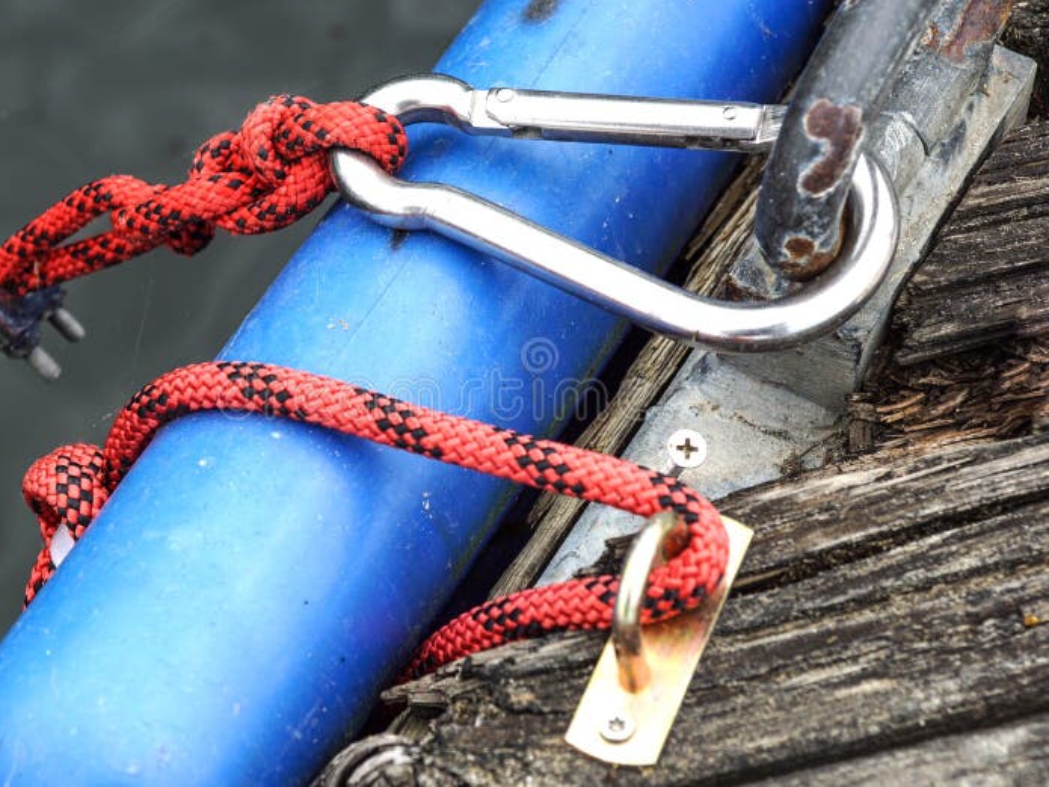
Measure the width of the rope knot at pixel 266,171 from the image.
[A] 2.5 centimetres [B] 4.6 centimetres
[A] 2.5 centimetres
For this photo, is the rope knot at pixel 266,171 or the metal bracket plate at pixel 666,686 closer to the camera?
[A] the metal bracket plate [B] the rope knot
[A] the metal bracket plate
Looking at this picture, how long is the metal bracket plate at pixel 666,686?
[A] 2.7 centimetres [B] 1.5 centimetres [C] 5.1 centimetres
[C] 5.1 centimetres
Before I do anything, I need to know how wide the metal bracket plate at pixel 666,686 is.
1.8 centimetres
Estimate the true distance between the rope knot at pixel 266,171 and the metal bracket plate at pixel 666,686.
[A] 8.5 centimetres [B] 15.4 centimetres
[B] 15.4 centimetres
